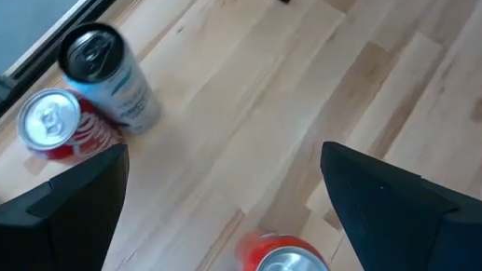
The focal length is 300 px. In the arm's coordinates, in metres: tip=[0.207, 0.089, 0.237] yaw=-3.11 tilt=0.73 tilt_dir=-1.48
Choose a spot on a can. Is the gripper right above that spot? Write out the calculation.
Can: pixel (269, 251)
Where the gripper would land: (221, 203)
Error right in the picture ≈ 0.033 m
Error up in the picture ≈ -0.041 m
Picture right, in the arm's axes = (cos(yaw), sin(yaw)) = (cos(-3.11), sin(-3.11)) = (-1.000, -0.032)
Picture up, in the arm's axes = (-sin(yaw), cos(yaw)) = (0.032, -1.000)
Move = error right × picture right + error up × picture up = 0.033 × (-1.000, -0.032) + (-0.041) × (0.032, -1.000) = (-0.034, 0.040) m
Goal = tip + move = (0.207, 0.089) + (-0.034, 0.040) = (0.173, 0.129) m
Length of the move = √((-0.034)² + 0.040²) = 0.052 m
Lined up (within 0.02 m)? 0.052 ≥ 0.02, so no
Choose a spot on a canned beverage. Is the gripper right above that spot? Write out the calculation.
Canned beverage: pixel (98, 64)
Where the gripper would land: (221, 203)
Error right in the picture ≈ -0.092 m
Error up in the picture ≈ 0.092 m
Picture right, in the arm's axes = (cos(yaw), sin(yaw)) = (cos(-3.11), sin(-3.11)) = (-1.000, -0.032)
Picture up, in the arm's axes = (-sin(yaw), cos(yaw)) = (0.032, -1.000)
Move = error right × picture right + error up × picture up = -0.092 × (-1.000, -0.032) + 0.092 × (0.032, -1.000) = (0.095, -0.089) m
Goal = tip + move = (0.207, 0.089) + (0.095, -0.089) = (0.302, 0.000) m
Length of the move = √(0.095² + (-0.089)²) = 0.130 m
Lined up (within 0.02 m)? 0.130 ≥ 0.02, so no
